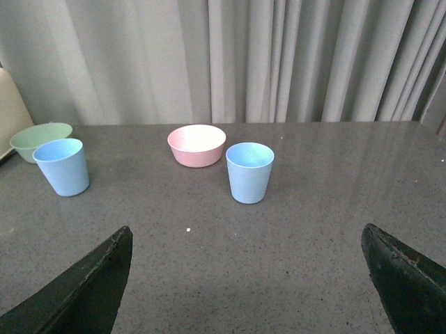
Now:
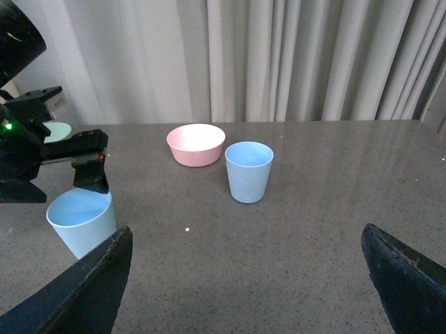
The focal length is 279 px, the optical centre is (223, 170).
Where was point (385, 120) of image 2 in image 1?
[384, 122]
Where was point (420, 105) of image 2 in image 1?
[420, 106]
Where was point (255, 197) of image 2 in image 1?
[256, 198]
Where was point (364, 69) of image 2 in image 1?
[364, 70]
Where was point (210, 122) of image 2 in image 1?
[211, 122]
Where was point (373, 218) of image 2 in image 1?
[373, 219]
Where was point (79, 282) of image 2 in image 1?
on the gripper
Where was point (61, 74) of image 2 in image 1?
[62, 74]
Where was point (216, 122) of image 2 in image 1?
[216, 122]
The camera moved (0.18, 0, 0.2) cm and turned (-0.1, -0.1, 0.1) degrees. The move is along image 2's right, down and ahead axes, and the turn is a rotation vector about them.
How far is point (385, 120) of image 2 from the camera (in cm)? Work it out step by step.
In image 1: (384, 122)
Lens distortion: small
Corrected for the turn = (384, 122) rotated by (0.1, 0.1, -0.1) degrees = (385, 121)
Shift in y = 121 - 120 = 1 px, too small to triangulate
Depth by eye: about 75.2 cm
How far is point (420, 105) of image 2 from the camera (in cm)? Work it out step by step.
In image 1: (420, 106)
Lens distortion: small
Corrected for the turn = (420, 106) rotated by (0.1, 0.1, -0.1) degrees = (421, 105)
Shift in x = 421 - 420 = 1 px, too small to triangulate
Depth by eye: about 72.4 cm
